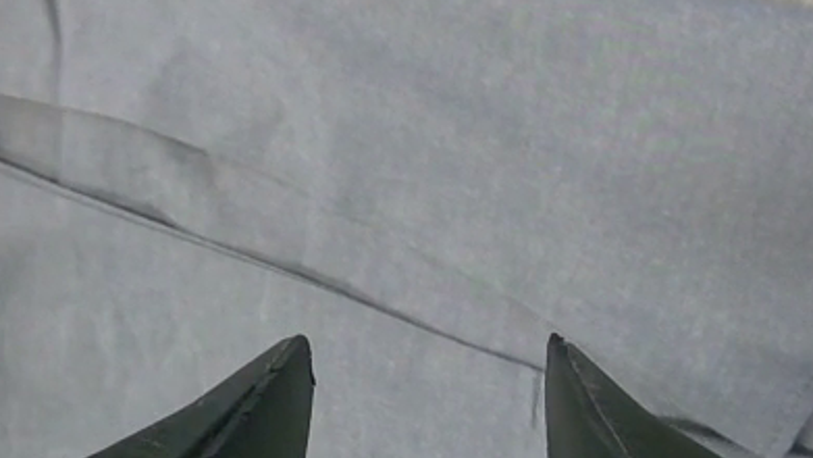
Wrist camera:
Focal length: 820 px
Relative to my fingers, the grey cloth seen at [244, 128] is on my left.
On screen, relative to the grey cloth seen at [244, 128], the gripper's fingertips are lower.
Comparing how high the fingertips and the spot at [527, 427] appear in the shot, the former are higher.
